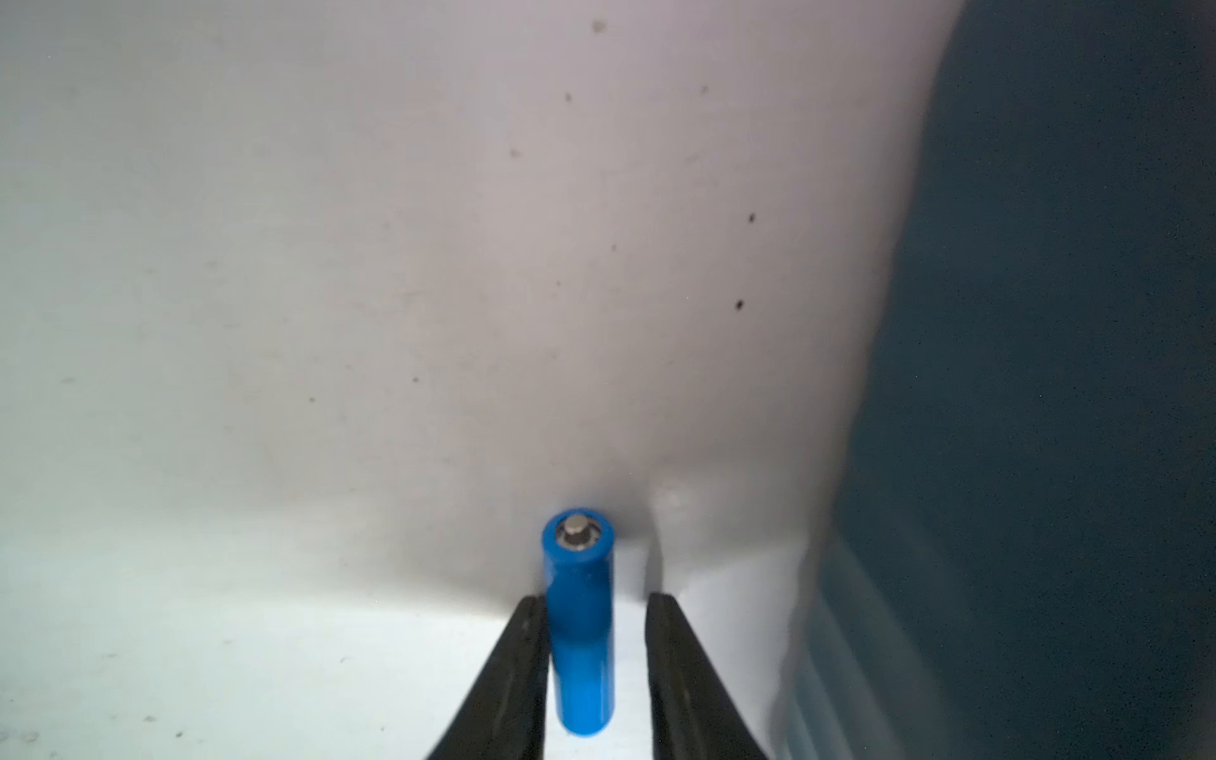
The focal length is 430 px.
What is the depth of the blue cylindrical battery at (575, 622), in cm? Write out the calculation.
True size ≈ 1.3 cm
Opposite edges: (549, 622), (612, 622)
Size in pixels = 612 - 549 = 63 px
Distance from the camera = focal length · true size / size in pixels = 430 · 1.3 / 63 = 8.9 cm
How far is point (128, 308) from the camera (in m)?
0.065
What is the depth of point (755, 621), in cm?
10.3
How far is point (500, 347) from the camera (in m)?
0.073
